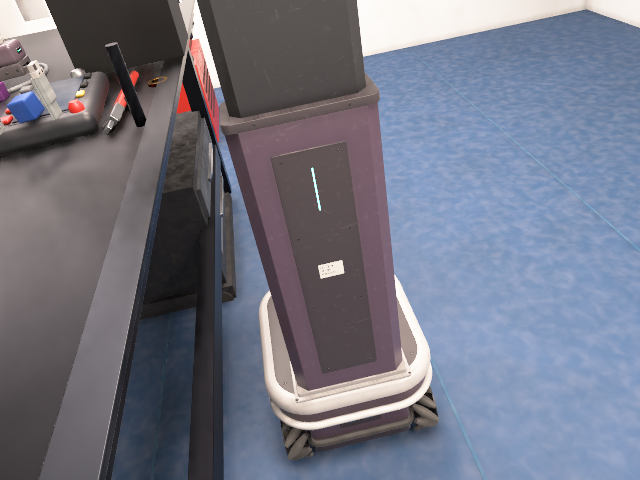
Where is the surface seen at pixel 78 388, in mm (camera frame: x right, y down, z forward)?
(-214, 131, 454)

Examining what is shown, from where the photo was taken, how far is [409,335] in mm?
1246

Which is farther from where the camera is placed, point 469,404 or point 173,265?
point 173,265

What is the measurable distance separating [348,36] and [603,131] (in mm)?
2085

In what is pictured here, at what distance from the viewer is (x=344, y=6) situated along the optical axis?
27.95 inches

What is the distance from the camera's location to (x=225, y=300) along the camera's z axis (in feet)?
5.986

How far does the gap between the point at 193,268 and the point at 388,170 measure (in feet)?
3.521

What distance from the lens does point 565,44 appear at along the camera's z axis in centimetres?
334.7

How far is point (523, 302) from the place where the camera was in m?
1.606

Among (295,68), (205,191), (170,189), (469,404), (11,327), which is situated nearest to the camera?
(11,327)

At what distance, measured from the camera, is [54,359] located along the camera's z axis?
500 mm

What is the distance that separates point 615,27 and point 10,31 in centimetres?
356.6

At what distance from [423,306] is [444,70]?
2.161 m

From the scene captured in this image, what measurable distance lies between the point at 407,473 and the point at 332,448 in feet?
0.616

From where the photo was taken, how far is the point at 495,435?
4.162 ft

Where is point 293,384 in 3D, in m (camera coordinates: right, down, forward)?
(-0.061, 0.331, 1.175)

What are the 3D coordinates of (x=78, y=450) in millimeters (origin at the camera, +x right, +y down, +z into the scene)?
(-189, 165, 402)

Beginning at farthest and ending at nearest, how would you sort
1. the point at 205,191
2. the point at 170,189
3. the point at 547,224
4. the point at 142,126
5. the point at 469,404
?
1. the point at 547,224
2. the point at 205,191
3. the point at 170,189
4. the point at 469,404
5. the point at 142,126

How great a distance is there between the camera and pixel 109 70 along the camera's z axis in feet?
4.077

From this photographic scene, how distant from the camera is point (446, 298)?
167.2 cm

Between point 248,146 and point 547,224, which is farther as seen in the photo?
point 547,224

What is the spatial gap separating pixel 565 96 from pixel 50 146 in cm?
259.9

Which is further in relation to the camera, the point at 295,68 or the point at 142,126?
the point at 142,126
